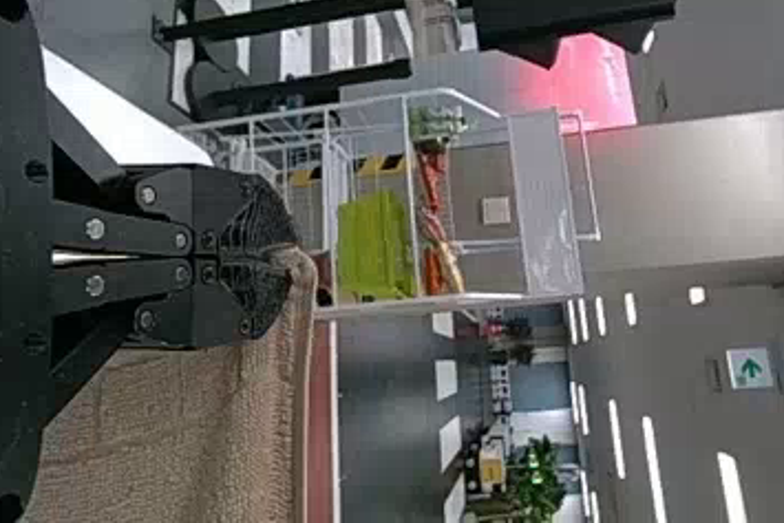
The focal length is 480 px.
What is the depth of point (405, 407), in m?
4.794
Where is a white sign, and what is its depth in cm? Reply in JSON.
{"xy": [749, 363], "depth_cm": 276.6}
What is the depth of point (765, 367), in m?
2.748
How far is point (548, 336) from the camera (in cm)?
1225.9
